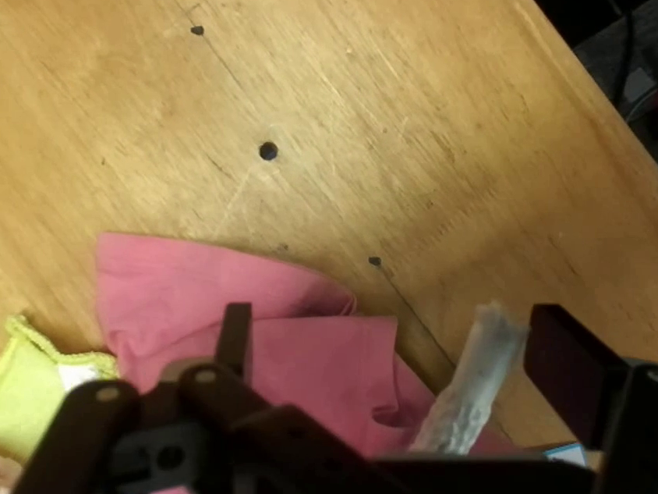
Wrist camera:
closer one? the surface at x=166, y=306 / the surface at x=83, y=442
Options: the surface at x=83, y=442 | the surface at x=166, y=306
=> the surface at x=83, y=442
Say which is nearer to the lens: the surface at x=249, y=108 or the surface at x=649, y=29.
Options: the surface at x=249, y=108 | the surface at x=649, y=29
=> the surface at x=249, y=108
Along the viewing direction, how far away is the surface at x=348, y=193?
Options: 122 millimeters | 78 millimeters | 293 millimeters | 189 millimeters
=> 293 millimeters
Estimate the distance between the camera and the surface at x=5, y=35.
Options: 128 millimeters | 611 millimeters | 280 millimeters | 1335 millimeters
=> 280 millimeters
How far from the camera would you say the surface at x=72, y=325 is?
Options: 188 millimeters | 285 millimeters
=> 285 millimeters
